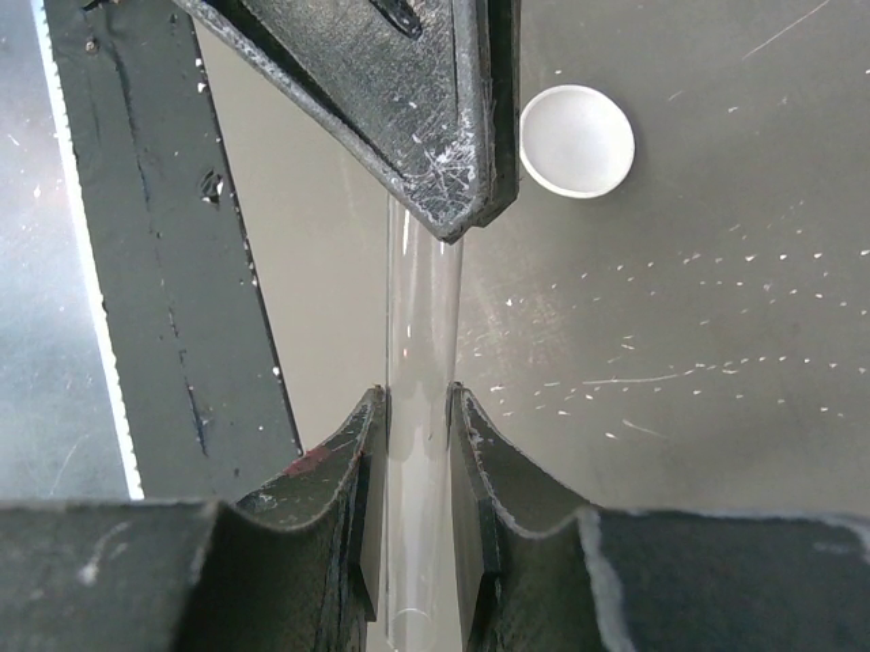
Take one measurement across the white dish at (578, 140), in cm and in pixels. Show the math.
Actual size ~ 5.1 cm
Opposite edges: (577, 86), (577, 197)
Apparent size = 197 - 86 = 111 px
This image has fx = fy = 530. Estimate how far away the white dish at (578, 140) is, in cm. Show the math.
Distance = focal length * actual size / apparent size = 530 * 5.1 / 111 = 24.4 cm
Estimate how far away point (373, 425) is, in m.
0.114
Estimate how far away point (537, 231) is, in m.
0.251
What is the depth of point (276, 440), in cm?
29.4
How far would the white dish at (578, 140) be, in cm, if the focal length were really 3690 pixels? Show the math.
Distance = focal length * actual size / apparent size = 3690 * 5.1 / 111 = 169.5 cm
